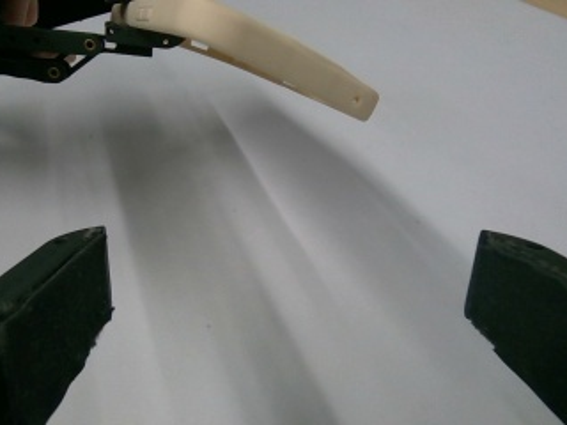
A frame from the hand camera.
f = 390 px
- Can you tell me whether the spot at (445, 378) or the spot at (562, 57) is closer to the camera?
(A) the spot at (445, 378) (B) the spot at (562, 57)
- A
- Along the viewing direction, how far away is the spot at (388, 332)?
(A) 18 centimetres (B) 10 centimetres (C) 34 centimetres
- A
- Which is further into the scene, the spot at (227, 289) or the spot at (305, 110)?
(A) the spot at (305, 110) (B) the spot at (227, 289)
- A
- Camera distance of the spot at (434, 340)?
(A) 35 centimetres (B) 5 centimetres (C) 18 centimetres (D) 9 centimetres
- C
